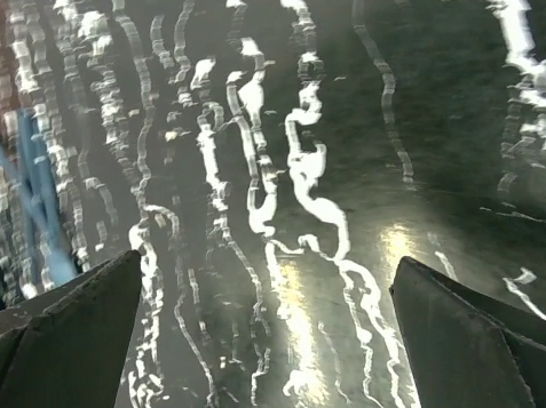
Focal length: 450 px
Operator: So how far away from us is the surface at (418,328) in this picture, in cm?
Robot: 12.6cm
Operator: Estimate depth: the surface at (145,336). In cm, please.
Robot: 35.9cm
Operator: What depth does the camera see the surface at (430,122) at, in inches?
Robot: 8.4in
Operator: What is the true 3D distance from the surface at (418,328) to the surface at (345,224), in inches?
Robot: 4.7in
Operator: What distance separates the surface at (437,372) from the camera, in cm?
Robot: 11.1cm
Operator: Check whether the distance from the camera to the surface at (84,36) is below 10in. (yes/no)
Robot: no
